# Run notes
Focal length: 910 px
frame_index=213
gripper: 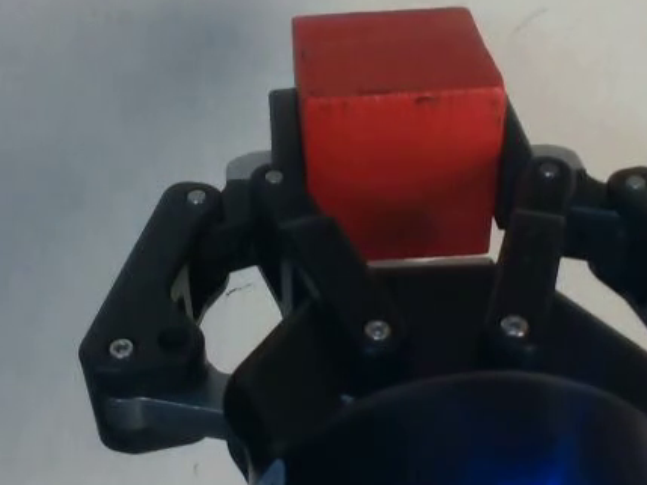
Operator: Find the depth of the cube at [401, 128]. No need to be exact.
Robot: 0.18 meters
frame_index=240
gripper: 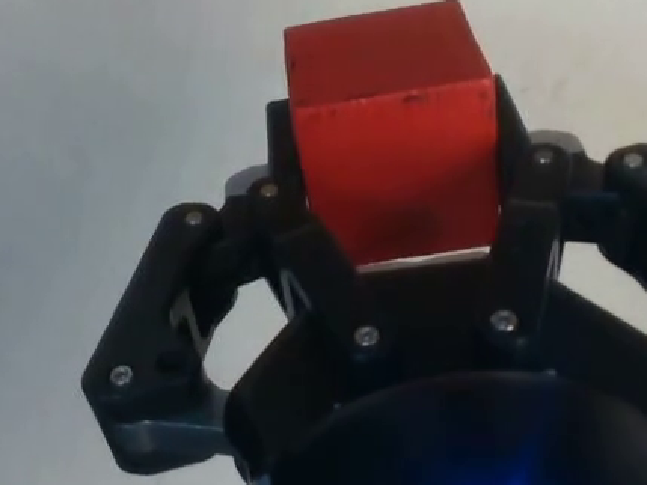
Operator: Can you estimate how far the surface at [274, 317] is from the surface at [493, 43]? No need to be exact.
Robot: 0.19 meters
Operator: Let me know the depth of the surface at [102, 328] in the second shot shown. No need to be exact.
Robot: 0.50 meters
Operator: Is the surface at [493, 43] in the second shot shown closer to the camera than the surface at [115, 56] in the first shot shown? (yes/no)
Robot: No
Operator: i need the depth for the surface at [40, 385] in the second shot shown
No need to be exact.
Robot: 0.52 meters
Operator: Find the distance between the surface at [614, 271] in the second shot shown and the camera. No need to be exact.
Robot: 0.51 meters
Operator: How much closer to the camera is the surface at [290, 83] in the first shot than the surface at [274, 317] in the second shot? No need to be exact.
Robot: 0.14 meters
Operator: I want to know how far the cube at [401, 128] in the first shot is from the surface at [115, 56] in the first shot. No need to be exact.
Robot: 0.20 meters
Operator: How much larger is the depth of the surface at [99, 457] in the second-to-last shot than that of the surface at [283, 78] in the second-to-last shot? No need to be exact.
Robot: 0.12 meters
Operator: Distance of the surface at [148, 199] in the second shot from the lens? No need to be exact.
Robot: 0.46 meters
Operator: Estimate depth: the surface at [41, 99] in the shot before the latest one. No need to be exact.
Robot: 0.36 meters
